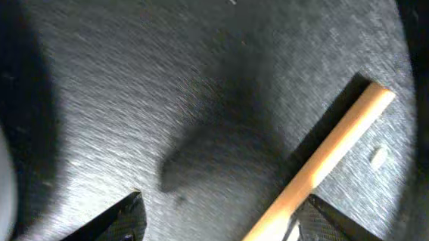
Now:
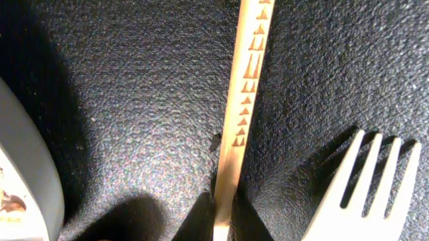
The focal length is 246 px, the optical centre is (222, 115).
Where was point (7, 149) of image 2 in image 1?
out of view
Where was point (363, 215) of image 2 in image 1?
out of view
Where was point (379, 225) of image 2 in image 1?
out of view
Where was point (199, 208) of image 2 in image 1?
on the gripper
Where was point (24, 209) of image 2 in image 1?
out of view
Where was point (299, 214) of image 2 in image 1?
out of view
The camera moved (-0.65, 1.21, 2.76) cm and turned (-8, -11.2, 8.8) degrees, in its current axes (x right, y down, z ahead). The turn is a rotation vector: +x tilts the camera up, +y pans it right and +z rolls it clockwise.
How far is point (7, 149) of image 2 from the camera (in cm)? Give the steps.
Match in image 1: out of view, so can't triangulate
Estimated depth: about 7.2 cm
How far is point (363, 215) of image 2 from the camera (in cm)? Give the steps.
Match in image 1: out of view, so can't triangulate
Estimated depth: about 8.6 cm
